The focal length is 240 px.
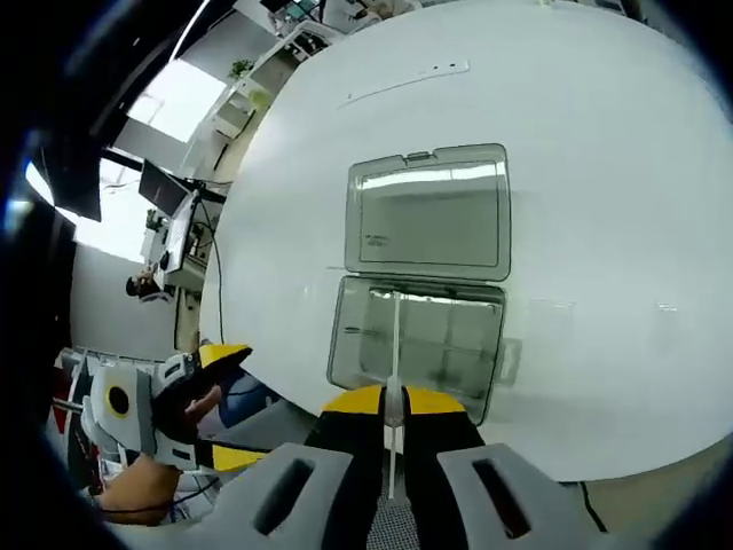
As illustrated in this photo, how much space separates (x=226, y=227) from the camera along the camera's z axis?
0.59 metres

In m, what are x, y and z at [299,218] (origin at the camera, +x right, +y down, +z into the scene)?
(-0.151, -0.105, 0.394)

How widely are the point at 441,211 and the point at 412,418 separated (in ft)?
0.58

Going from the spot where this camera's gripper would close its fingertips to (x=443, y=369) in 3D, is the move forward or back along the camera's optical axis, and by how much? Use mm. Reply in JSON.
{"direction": "forward", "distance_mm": 98}

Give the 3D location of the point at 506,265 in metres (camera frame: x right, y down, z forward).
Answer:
(0.098, -0.011, 0.179)

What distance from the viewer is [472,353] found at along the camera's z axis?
216mm

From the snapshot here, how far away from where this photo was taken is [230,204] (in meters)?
0.61

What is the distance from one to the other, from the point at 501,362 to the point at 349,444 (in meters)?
0.14

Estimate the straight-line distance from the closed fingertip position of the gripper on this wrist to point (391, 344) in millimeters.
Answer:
133

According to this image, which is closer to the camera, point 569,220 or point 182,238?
point 569,220

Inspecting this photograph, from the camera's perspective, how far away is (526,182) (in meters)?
0.22

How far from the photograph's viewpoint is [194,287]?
1.82 metres

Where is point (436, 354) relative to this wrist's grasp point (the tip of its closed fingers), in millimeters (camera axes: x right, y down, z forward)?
(41, 22, 105)

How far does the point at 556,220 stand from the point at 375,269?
19.8 cm

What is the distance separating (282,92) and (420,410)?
3.711 ft

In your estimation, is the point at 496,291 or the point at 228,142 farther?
the point at 228,142

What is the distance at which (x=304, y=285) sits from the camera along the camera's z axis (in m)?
0.35

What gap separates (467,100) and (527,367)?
36.1cm

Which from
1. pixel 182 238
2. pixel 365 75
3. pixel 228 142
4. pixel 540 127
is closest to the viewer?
pixel 540 127

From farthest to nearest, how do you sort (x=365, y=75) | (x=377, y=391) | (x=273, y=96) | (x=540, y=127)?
(x=273, y=96), (x=365, y=75), (x=540, y=127), (x=377, y=391)

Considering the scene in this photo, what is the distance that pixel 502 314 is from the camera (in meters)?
0.17

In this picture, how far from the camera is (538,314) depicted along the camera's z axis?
0.630ft

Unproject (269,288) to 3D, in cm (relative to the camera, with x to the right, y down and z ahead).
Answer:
(-20.9, 1.7, 39.9)

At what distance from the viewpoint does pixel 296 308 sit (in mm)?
351

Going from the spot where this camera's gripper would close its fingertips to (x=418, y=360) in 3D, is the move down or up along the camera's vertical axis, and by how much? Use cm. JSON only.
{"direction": "down", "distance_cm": 3.0}

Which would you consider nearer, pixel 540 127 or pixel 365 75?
pixel 540 127

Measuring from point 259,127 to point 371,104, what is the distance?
605mm
